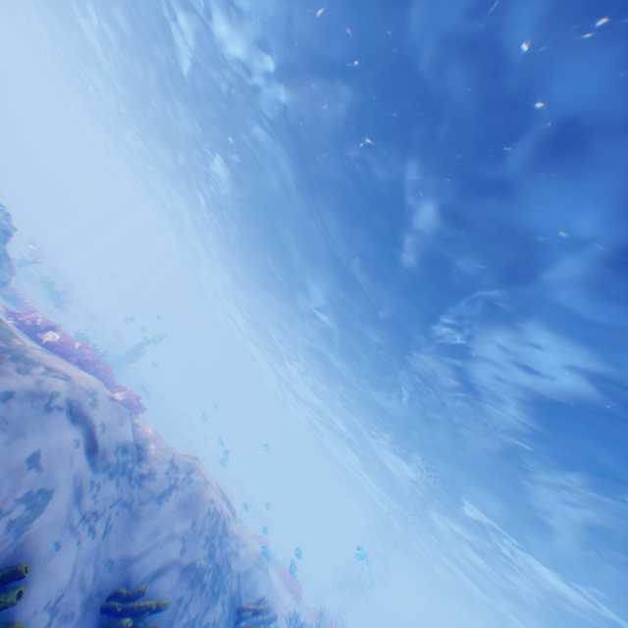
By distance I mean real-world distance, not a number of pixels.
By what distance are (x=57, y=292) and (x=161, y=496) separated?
74.9 ft

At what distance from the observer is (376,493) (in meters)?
38.6

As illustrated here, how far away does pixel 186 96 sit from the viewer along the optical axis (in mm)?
17859

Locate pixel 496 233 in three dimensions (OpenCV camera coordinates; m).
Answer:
(5.00, -2.22, 8.62)

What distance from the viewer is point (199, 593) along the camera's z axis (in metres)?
6.16

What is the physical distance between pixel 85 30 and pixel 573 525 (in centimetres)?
4364

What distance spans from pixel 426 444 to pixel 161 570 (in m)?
17.6

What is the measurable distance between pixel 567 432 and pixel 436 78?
11622mm

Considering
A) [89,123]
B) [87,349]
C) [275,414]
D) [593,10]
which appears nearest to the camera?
[593,10]

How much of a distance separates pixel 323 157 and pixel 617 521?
17045mm

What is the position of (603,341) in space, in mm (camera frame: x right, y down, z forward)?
(7452, 719, 8070)

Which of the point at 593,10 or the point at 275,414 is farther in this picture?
the point at 275,414

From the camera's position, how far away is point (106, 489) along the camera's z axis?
5016mm

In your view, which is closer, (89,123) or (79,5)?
(79,5)

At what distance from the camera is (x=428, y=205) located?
32.0 ft

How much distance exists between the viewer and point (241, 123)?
1511 cm

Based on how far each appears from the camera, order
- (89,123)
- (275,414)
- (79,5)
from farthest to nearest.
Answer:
(275,414)
(89,123)
(79,5)

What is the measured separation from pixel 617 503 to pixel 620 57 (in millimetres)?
13174

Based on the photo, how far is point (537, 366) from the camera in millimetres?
10062

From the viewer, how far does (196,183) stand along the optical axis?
24766 mm

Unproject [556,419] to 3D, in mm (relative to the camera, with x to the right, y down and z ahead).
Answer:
(8248, 3582, 10664)

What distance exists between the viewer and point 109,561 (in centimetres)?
480

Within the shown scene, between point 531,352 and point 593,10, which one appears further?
point 531,352
